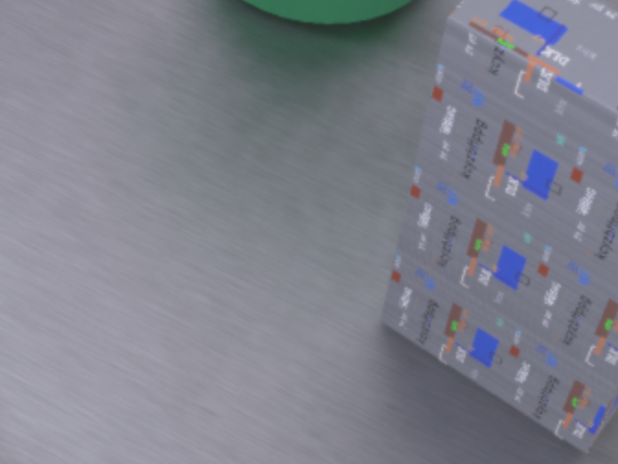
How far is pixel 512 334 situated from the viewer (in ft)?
1.968

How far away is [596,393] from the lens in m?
0.592

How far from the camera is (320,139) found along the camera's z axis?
2.308ft

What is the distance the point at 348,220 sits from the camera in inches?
26.74

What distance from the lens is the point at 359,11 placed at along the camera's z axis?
73.6 cm

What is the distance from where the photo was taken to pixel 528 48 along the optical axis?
50.2cm
